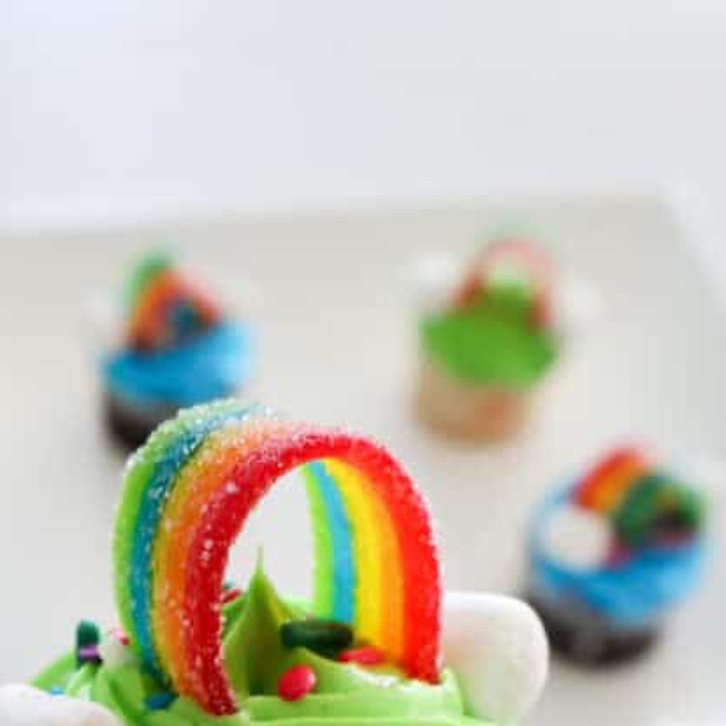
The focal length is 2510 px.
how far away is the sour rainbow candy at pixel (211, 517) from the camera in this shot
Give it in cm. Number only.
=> 22.9
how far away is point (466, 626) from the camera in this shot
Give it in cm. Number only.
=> 24.9
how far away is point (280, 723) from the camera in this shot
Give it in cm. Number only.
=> 23.7
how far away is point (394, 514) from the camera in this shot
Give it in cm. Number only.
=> 24.0
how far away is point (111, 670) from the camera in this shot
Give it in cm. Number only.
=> 24.6
